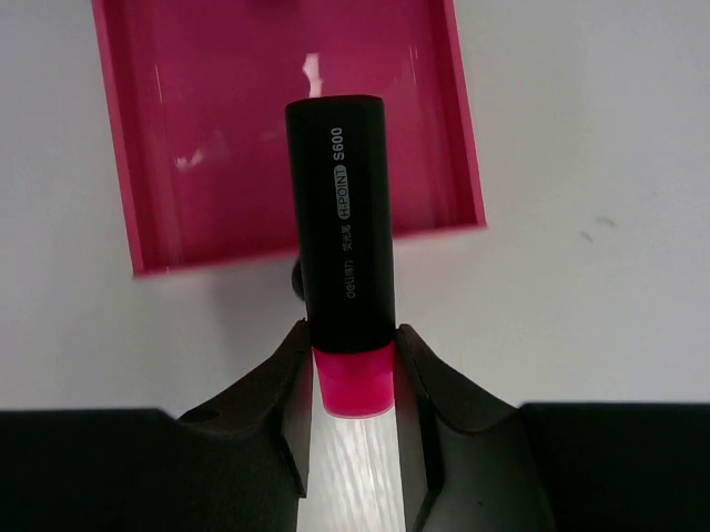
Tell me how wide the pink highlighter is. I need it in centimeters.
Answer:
2.5 cm
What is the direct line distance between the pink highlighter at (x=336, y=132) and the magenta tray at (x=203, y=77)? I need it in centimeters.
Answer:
17.2 cm
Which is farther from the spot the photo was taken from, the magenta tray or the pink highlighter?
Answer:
the magenta tray
